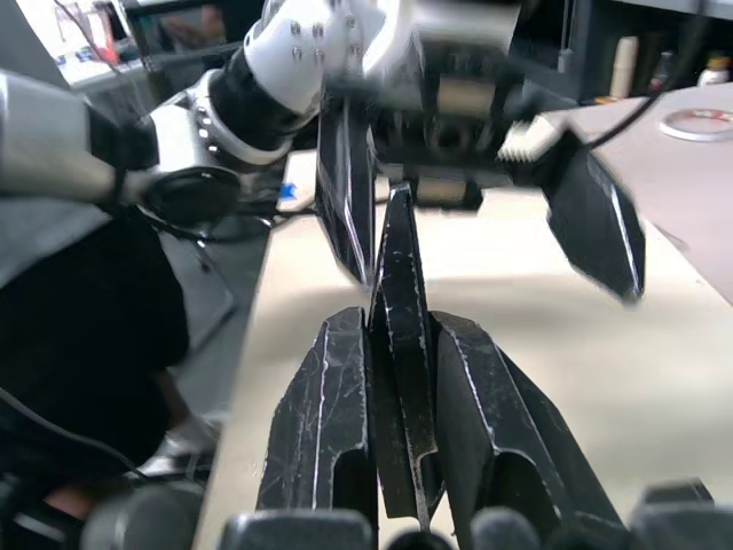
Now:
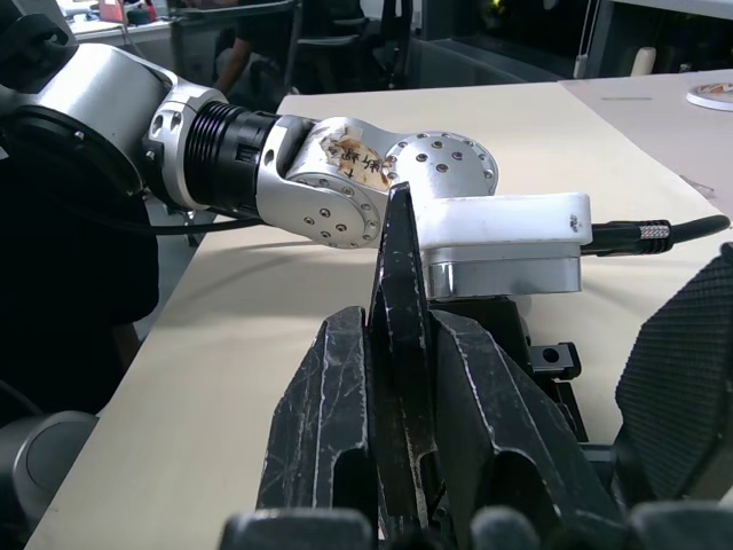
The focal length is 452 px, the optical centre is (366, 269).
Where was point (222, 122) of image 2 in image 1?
moved
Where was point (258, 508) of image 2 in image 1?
on the gripper
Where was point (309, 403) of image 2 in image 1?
on the gripper
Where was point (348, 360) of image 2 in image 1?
on the gripper
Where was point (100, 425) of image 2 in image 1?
[205, 524]
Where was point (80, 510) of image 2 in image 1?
out of view
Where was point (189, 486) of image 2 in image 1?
out of view
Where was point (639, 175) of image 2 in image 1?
hidden
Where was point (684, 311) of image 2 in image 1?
on the gripper
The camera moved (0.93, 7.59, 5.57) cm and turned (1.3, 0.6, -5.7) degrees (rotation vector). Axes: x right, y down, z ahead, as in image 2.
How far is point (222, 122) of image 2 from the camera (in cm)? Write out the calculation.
In image 1: it moved, so can't triangulate
Depth ≈ 22.6 cm
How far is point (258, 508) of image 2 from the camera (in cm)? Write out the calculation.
In image 1: it moves with the camera, so can't triangulate
Depth ≈ 5.4 cm
